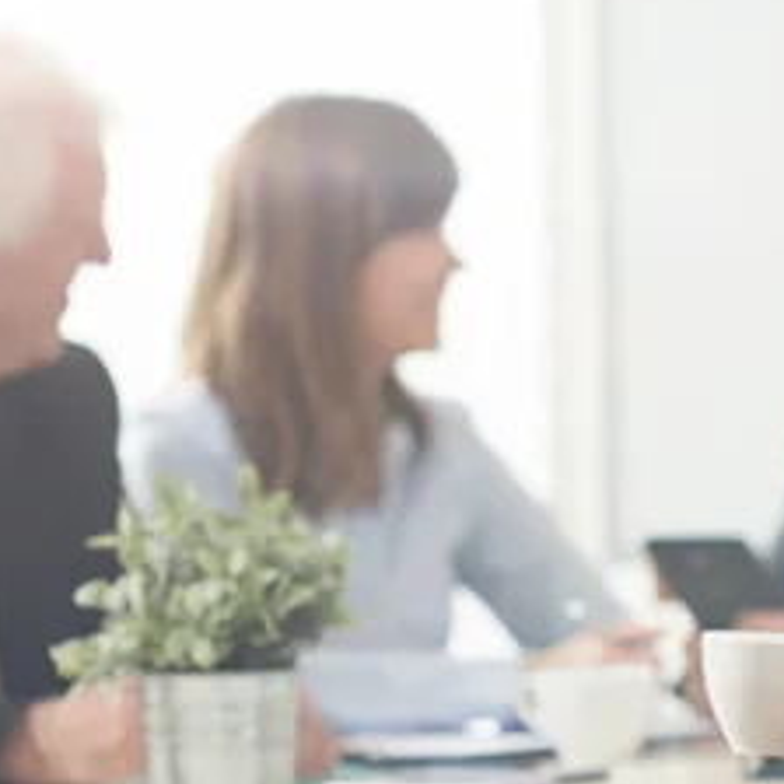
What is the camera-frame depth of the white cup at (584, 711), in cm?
299.6
